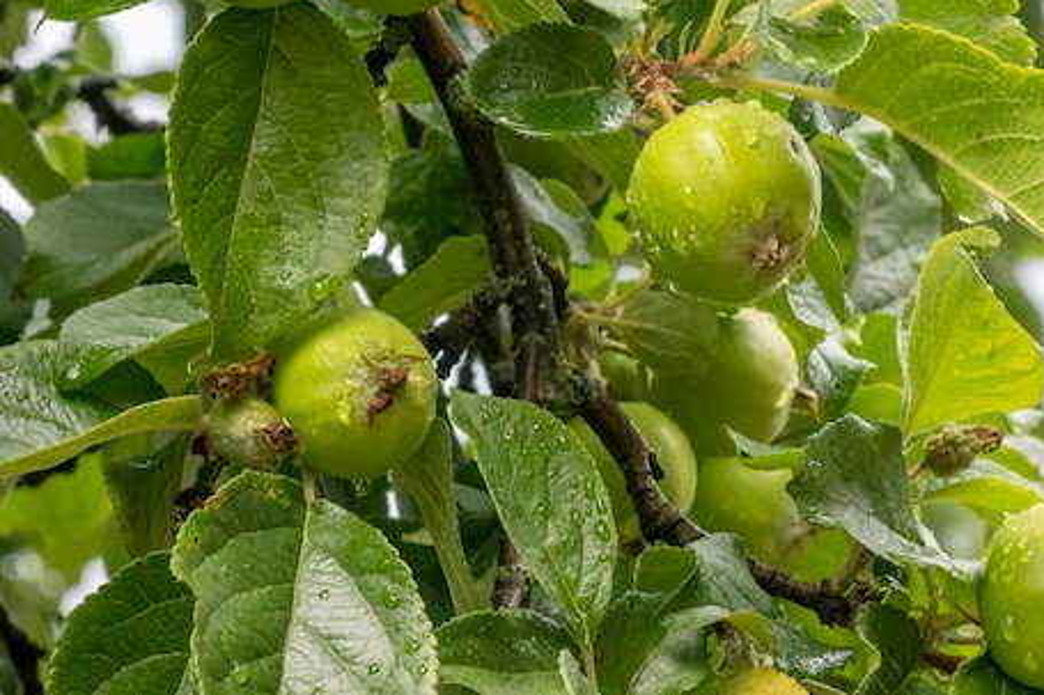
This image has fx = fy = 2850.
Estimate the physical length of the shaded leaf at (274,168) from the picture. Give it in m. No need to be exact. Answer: 0.08
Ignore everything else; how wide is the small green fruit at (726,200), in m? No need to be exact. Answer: 0.04
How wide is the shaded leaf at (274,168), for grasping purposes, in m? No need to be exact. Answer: 0.05
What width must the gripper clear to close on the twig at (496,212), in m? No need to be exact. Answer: 0.01
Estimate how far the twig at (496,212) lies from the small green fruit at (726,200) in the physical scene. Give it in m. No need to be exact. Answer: 0.11
